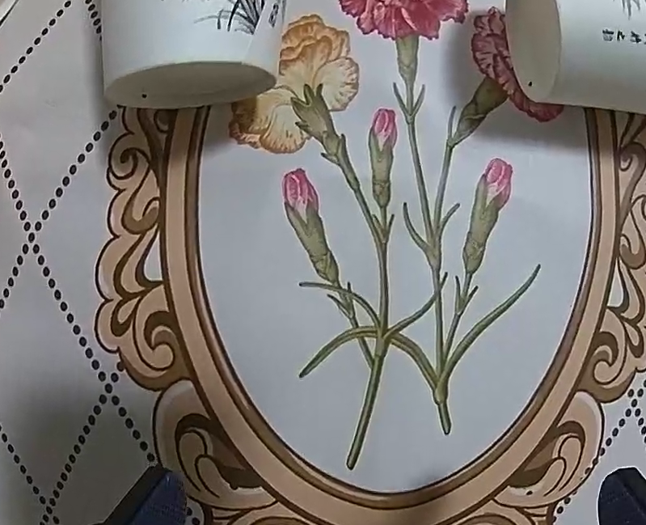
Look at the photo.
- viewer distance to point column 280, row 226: 6.6 inches
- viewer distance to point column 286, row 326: 6.6 inches
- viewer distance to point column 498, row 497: 6.5 inches
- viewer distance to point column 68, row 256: 6.6 inches
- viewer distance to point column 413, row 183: 6.7 inches
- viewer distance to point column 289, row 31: 6.7 inches
